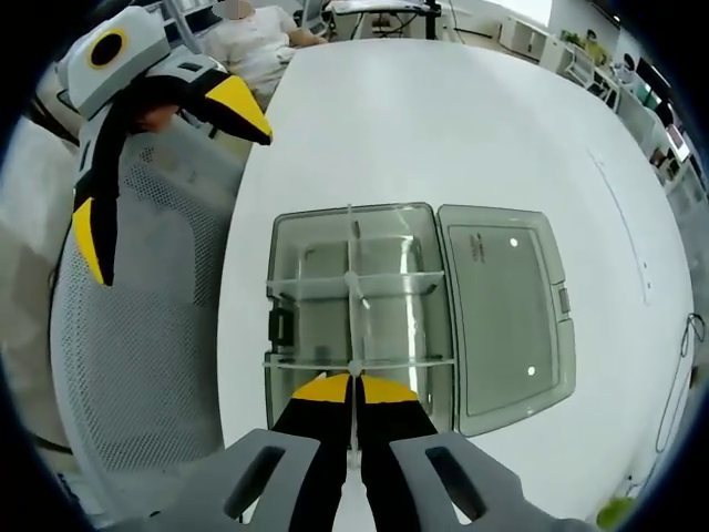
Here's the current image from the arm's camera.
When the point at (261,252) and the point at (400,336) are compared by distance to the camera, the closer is the point at (400,336).
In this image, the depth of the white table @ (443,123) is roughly 10 in.
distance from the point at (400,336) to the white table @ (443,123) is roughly 10 in
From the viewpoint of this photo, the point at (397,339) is 7 in away.
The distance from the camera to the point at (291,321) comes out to 7 in.
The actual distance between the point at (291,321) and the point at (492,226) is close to 7 in.
